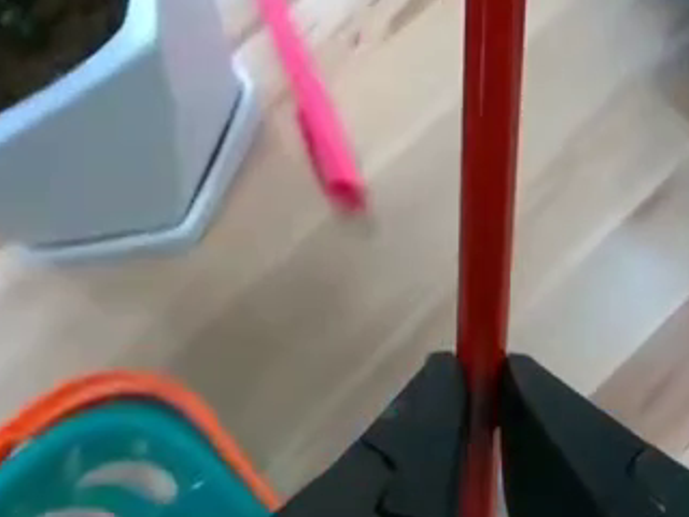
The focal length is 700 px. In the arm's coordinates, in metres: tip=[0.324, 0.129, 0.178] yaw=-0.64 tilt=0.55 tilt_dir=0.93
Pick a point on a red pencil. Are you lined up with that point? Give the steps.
Red pencil: at (487, 132)
Going straight down, the gripper lands at: (454, 403)
Error right in the picture ≈ -0.002 m
Error up in the picture ≈ 0.032 m
Picture right, in the arm's axes = (cos(yaw), sin(yaw)) = (cos(-0.64), sin(-0.64)) = (0.802, -0.597)
Picture up, in the arm's axes = (-sin(yaw), cos(yaw)) = (0.597, 0.802)
Move = error right × picture right + error up × picture up = -0.002 × (0.802, -0.597) + 0.032 × (0.597, 0.802) = (0.017, 0.027) m
Goal = tip + move = (0.324, 0.129) + (0.017, 0.027) = (0.341, 0.156) m
Length of the move = √(0.017² + 0.027²) = 0.032 m
Lined up (within 0.02 m)? 0.032 ≥ 0.02, so no
